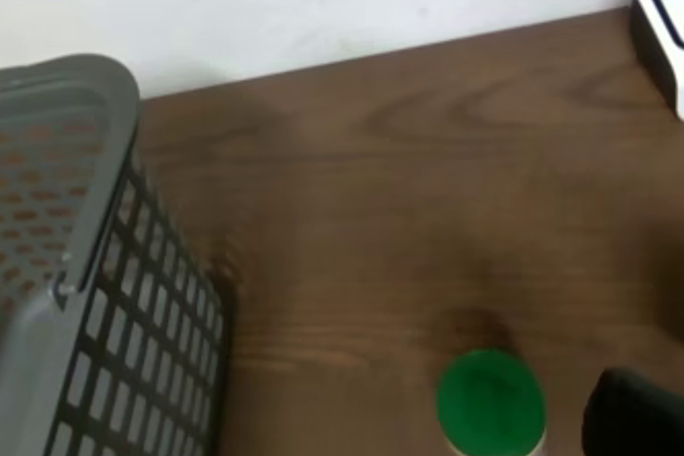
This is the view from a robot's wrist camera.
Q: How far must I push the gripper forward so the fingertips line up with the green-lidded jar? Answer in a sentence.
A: Counting only the direction the gripper points, the green-lidded jar is ahead of the jaw tips by 240 mm.
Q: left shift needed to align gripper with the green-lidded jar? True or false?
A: false
